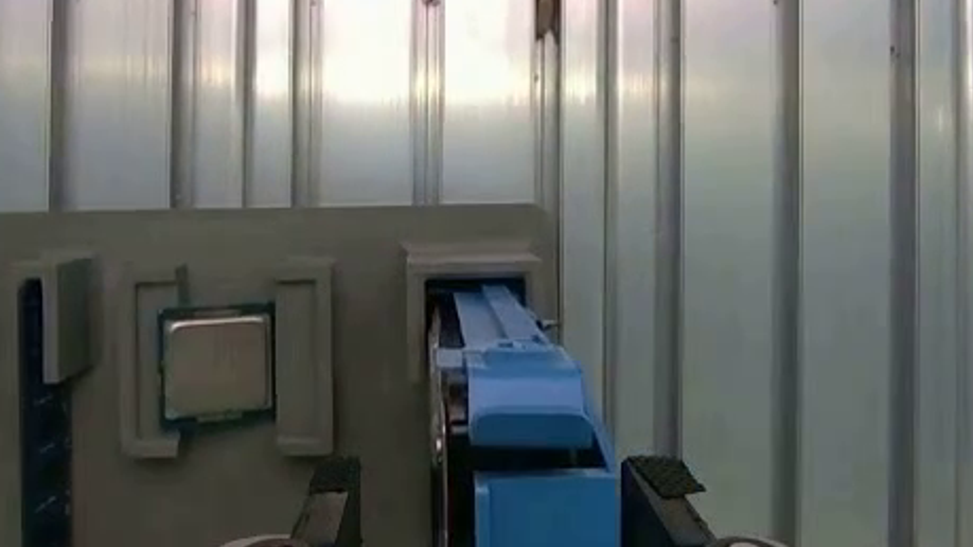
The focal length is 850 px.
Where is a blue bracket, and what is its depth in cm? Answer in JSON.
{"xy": [545, 507], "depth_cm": 11.8}
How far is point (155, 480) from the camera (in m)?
0.265
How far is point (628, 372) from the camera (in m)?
0.278
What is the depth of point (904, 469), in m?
0.281
